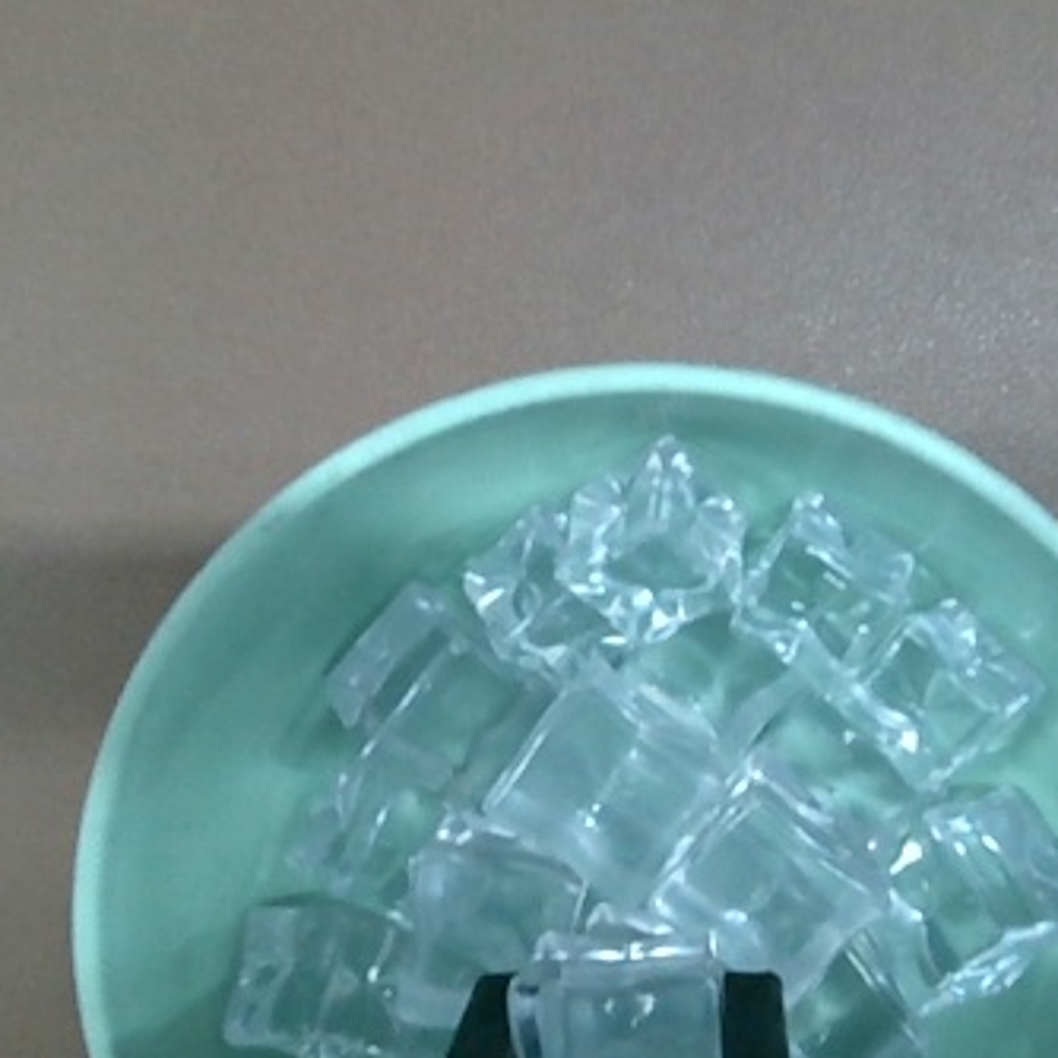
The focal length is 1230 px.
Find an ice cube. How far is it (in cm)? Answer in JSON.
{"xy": [308, 996], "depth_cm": 16.2}
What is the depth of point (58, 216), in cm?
18.3
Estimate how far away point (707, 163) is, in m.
0.18
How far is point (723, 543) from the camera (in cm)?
15.9
